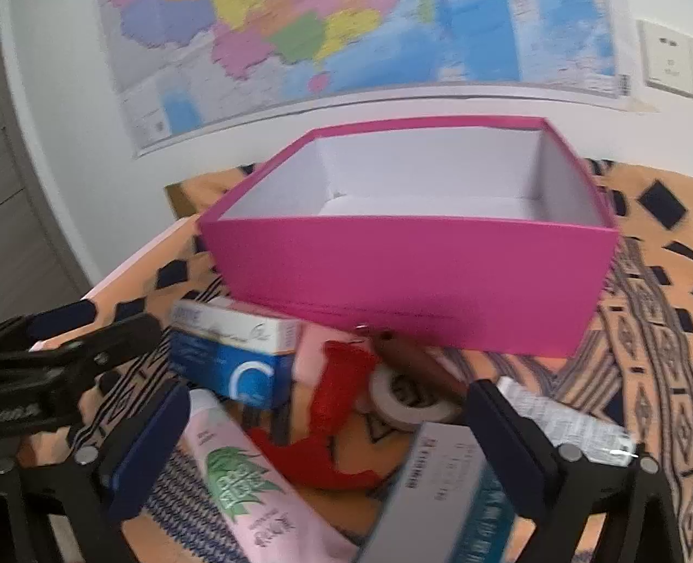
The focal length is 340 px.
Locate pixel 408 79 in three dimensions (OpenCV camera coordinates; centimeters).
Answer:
(8.2, -25.5, 36.6)

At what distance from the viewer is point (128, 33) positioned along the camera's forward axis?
1.423 ft

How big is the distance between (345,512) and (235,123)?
559 millimetres

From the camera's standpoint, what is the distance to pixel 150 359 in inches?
10.75

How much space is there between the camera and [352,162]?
41.5cm

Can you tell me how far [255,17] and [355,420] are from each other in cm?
52.5

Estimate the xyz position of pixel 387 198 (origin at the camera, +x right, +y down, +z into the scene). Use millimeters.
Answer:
(54, -108, 424)

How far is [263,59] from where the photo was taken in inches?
16.22

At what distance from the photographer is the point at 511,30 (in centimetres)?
27.3

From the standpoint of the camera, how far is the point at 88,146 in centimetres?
70.0

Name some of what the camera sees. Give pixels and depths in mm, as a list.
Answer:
- teal-white carton (437, 540): 109 mm
- open pink box (410, 269): 195 mm
- brown handle (415, 362): 195 mm
- tape roll (405, 399): 204 mm
- blue-white ANTINE carton (235, 355): 209 mm
- pink tube (257, 497): 143 mm

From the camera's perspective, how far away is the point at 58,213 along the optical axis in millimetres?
967

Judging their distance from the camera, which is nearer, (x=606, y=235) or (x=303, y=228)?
(x=606, y=235)

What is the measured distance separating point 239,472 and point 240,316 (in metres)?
0.100

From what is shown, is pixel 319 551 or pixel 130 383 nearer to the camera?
pixel 319 551

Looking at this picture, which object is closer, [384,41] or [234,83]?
[384,41]

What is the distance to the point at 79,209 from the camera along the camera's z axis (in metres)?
0.934

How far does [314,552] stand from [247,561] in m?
0.043
